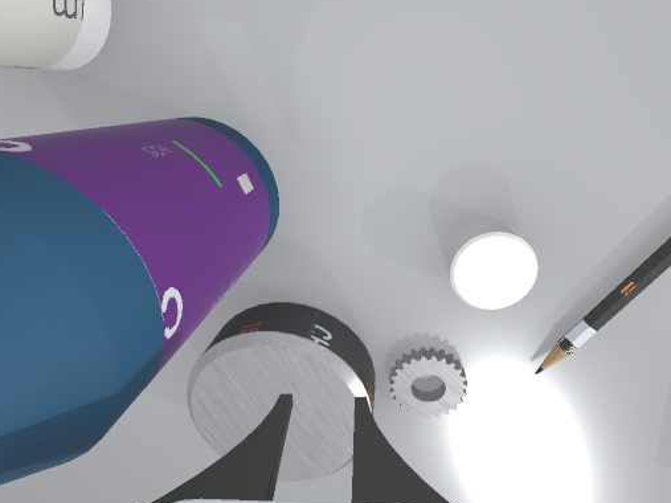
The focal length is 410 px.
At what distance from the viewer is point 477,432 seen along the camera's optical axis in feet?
0.690

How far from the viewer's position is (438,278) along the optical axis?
0.183 meters

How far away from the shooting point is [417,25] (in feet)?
0.495

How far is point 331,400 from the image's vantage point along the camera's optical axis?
0.172 meters

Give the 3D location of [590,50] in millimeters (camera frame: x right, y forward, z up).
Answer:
(90, 146, 70)

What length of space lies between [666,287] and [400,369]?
12.0 centimetres

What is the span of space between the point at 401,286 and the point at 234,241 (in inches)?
3.36

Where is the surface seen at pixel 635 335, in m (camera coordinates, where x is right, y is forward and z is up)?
(0.136, 0.179, -0.038)

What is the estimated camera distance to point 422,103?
0.159 metres

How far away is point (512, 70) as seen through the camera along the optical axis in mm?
151

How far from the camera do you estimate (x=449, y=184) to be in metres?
0.168

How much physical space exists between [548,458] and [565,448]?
11 millimetres

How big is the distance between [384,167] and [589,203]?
8.3 centimetres

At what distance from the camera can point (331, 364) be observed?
16.7cm
